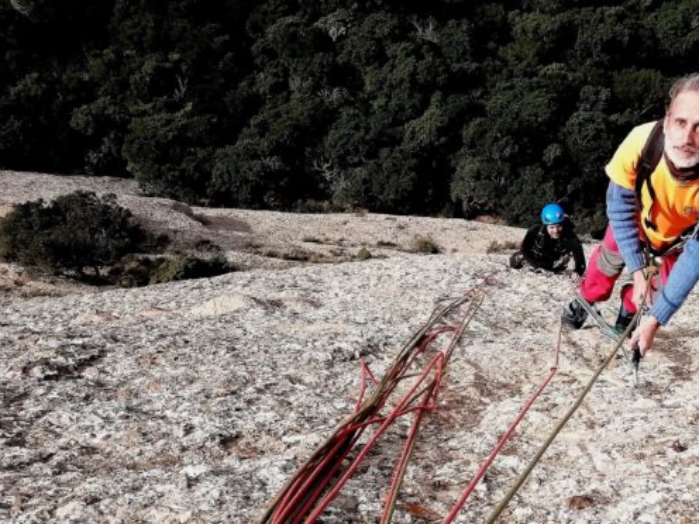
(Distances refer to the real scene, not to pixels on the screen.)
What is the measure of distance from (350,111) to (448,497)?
125 feet

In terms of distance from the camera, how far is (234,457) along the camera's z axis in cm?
509

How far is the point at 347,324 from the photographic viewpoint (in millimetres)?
9586

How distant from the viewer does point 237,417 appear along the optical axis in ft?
19.0

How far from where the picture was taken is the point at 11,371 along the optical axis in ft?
22.6

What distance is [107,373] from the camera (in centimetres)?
706

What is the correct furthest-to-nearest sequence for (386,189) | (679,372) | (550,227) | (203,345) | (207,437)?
(386,189)
(550,227)
(203,345)
(679,372)
(207,437)

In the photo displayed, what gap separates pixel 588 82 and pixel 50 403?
40568mm

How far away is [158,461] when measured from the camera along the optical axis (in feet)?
16.7

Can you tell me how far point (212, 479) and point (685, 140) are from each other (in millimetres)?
3590

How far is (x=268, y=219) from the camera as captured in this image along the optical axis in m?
31.6

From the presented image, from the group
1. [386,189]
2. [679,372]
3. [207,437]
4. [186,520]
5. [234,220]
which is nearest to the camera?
[186,520]

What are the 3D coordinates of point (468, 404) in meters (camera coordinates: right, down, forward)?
(1.05, 1.26, 6.09)

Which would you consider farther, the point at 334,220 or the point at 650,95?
the point at 650,95

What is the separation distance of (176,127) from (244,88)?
20.0ft

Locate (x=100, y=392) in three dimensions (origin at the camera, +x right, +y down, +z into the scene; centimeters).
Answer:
(-231, 121, 654)

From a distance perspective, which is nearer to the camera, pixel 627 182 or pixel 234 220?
pixel 627 182

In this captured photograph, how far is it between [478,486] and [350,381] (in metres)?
2.67

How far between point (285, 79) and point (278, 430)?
4108cm

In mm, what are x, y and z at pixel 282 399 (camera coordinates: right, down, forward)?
(-602, 1240, 6282)

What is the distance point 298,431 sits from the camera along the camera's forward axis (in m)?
5.53

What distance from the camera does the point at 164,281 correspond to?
64.6ft
